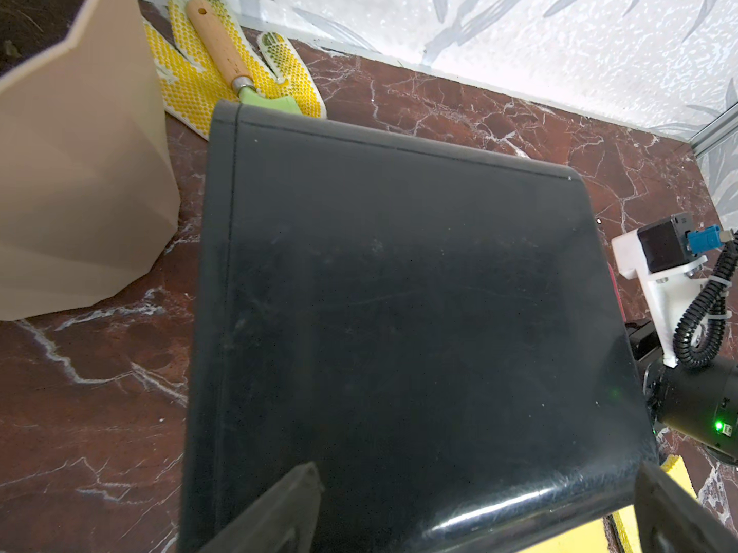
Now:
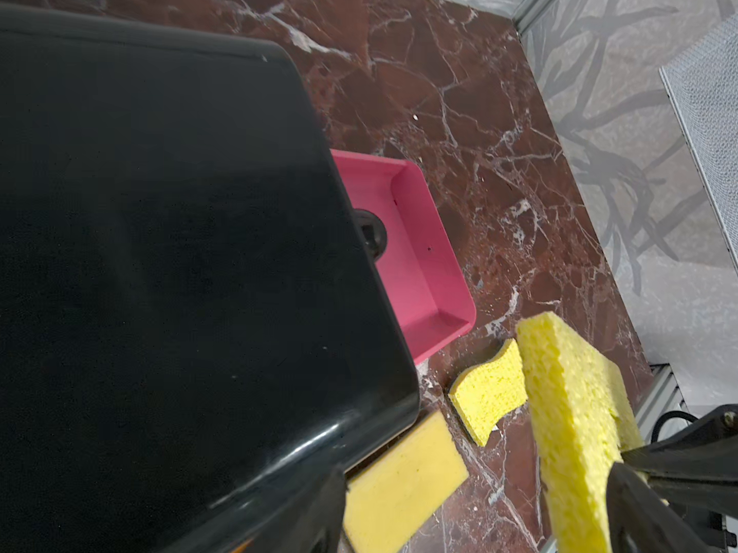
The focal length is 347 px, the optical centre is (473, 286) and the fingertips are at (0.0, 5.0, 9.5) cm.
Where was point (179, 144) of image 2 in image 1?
[526, 231]
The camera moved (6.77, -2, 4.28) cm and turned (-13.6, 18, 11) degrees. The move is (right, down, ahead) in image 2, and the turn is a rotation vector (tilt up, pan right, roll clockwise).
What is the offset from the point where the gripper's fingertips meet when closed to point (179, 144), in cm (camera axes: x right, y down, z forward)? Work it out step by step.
Same point in image 1: (526, 231)
Lens distortion: small
Corrected for the turn = (526, 231) rotated by (13.6, -18, -11) degrees = (395, 142)
Disparity in x = 395 - 179 = 216 px
Pixels from centre = 395 - 473 = -78 px
Depth = (focal length · move right - pixels from centre · move ahead) / disparity = (347 · 6.77 - (-78) · 4.28) / 216 = (2349.19 - (-333.84)) / 216 = 2683.03 / 216 = 12.4 cm
Right of the camera ≈ -10.6 cm
Down from the camera ≈ -4.8 cm
From the fingertips = (right, down, depth) - fingertips = (-10.6, -4.8, 12.4) - (0.0, 5.0, 9.5) = (-10.6, -9.8, 2.9) cm
Between the fingers? no
